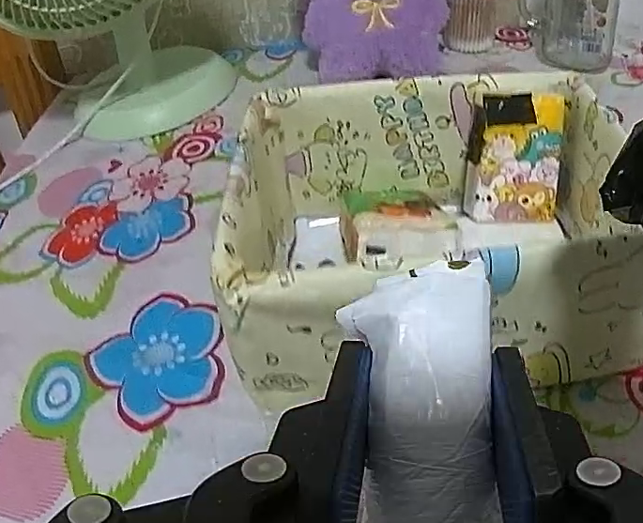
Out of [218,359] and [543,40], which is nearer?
[218,359]

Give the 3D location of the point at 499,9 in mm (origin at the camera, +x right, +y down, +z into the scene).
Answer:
(180, -262, 540)

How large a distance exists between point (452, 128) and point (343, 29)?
0.22 metres

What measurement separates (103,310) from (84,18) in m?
0.23

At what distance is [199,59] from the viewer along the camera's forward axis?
566 millimetres

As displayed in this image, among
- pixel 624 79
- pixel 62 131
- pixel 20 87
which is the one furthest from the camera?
pixel 20 87

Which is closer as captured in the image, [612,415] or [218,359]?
[612,415]

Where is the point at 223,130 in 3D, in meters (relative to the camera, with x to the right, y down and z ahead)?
(-0.088, -0.113, 0.494)

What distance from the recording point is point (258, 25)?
62.0 cm

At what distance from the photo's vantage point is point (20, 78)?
0.59 meters

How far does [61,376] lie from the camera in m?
0.31

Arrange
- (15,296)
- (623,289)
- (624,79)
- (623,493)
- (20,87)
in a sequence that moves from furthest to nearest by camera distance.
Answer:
(20,87), (624,79), (15,296), (623,289), (623,493)

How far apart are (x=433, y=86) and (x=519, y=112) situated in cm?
5.2

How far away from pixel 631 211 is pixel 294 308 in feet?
0.39

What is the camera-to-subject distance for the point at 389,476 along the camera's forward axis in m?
0.10

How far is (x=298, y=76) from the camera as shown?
0.56 meters

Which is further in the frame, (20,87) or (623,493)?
(20,87)

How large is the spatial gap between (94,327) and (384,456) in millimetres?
280

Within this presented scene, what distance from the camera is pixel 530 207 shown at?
309 millimetres

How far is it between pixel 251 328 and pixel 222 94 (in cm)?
37.6

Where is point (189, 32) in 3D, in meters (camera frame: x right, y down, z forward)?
(-0.162, -0.259, 0.623)

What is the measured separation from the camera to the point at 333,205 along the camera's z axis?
35.9 cm

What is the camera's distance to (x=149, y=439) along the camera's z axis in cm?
27.6
